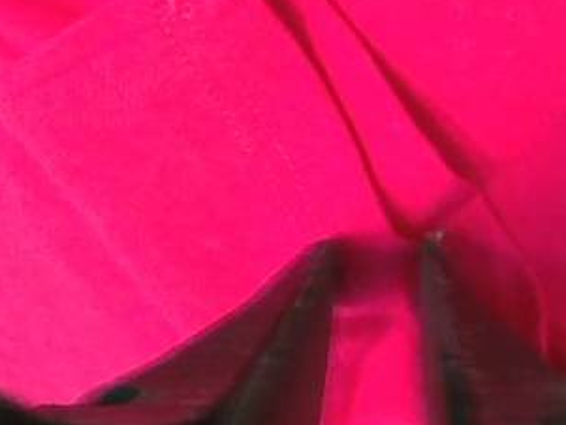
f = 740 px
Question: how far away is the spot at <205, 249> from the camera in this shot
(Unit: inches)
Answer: Somewhere near 6.8 inches.

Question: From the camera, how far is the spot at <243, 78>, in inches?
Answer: It's about 5.9 inches away.

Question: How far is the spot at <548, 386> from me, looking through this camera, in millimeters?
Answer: The depth is 75 millimeters.

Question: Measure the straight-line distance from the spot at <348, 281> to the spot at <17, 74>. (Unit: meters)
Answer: My estimate is 0.086 meters.

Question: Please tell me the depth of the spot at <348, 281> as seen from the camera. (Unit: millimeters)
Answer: I'd say 161 millimeters.

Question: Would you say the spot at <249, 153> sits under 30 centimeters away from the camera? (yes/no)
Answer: yes

